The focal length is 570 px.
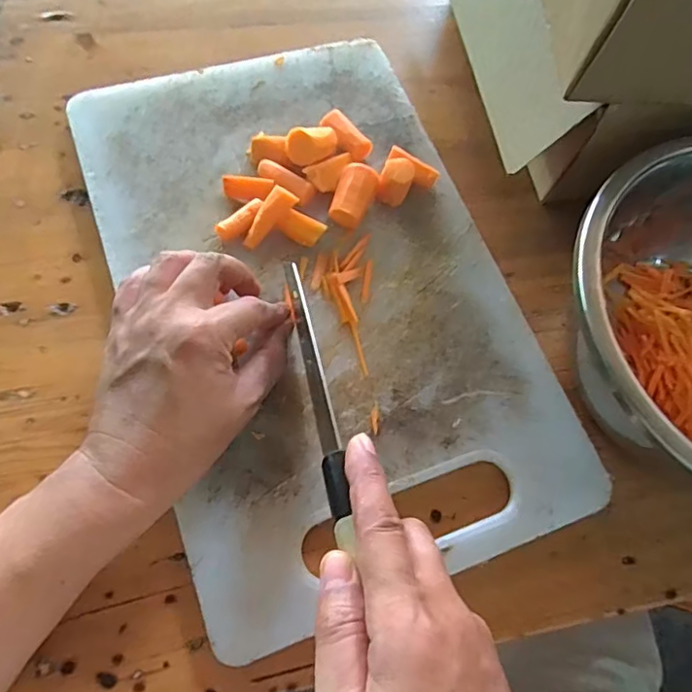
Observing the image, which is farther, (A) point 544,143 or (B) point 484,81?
(B) point 484,81

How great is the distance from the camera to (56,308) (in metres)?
0.370

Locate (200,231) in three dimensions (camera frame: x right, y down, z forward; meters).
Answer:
(-0.099, -0.078, 0.392)

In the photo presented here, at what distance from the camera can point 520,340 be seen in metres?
0.384

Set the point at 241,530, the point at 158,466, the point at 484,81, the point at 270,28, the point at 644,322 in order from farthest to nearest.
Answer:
the point at 270,28
the point at 484,81
the point at 644,322
the point at 241,530
the point at 158,466

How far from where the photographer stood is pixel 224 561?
1.024ft

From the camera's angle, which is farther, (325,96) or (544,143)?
(325,96)

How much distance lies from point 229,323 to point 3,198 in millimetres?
216

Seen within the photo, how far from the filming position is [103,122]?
0.415m

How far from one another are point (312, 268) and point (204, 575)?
20.0 cm

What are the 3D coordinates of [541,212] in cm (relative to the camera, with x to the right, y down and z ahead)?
(15.1, -10.3, 44.3)

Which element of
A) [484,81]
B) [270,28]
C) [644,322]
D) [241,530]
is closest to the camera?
[241,530]

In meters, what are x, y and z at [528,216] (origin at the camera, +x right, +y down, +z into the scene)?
(0.140, -0.100, 0.442)

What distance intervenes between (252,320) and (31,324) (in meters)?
0.156

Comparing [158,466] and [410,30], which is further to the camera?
[410,30]

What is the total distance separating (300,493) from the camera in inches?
13.07

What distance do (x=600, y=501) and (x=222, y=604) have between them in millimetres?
228

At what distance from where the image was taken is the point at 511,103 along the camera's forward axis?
0.417 meters

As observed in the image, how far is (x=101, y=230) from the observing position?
38.1 cm

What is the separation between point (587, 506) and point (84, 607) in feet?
0.958

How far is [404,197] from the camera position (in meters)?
0.411

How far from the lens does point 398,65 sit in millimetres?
489

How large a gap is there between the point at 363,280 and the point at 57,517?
22.7 centimetres
